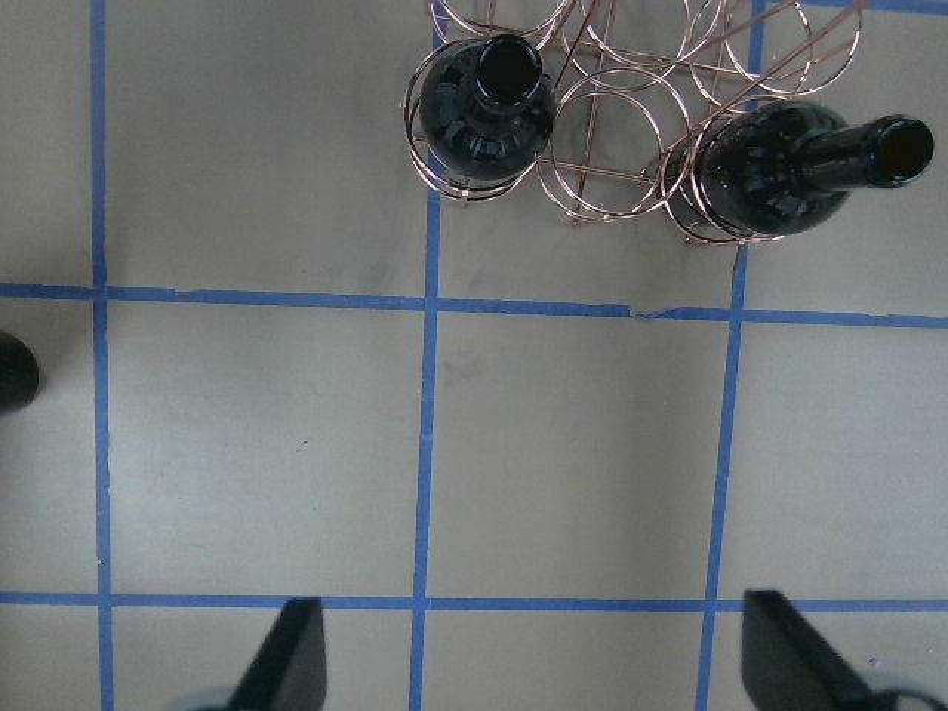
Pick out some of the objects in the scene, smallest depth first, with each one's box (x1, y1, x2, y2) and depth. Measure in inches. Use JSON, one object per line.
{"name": "dark glass bottle", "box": [419, 34, 555, 182], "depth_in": 10.6}
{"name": "dark glass bottle", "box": [695, 101, 933, 236], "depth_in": 13.9}
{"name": "dark glass bottle", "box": [0, 332, 40, 413], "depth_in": 19.1}

